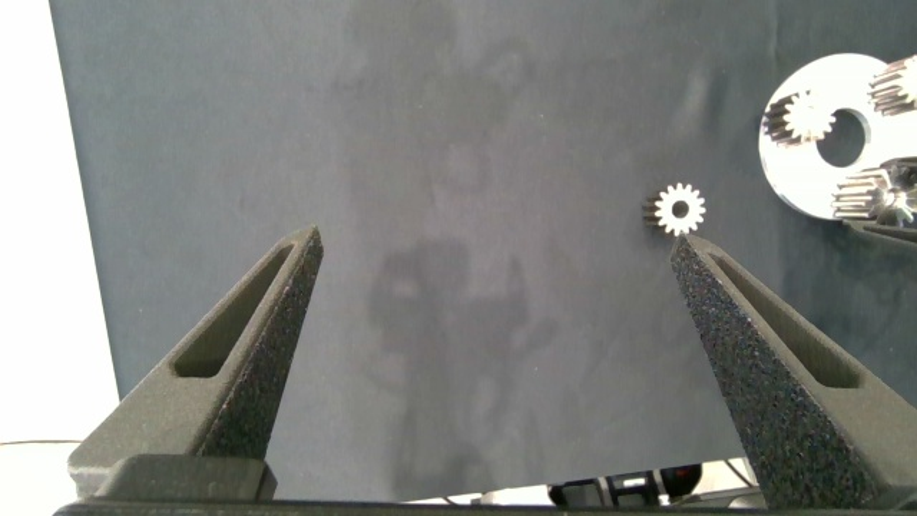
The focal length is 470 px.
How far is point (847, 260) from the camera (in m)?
0.41
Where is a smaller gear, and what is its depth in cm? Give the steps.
Pixel: (674, 208)
Opposite edges: (665, 232), (686, 185)
Size in the image = sqrt((686 - 665)^2 + (232 - 185)^2) = 51 px
True size ≈ 4.2 cm
Distance = focal length * true size / size in the image = 470 * 4.2 / 51 = 38.7 cm
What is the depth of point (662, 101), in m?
0.40
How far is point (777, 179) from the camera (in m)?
0.40
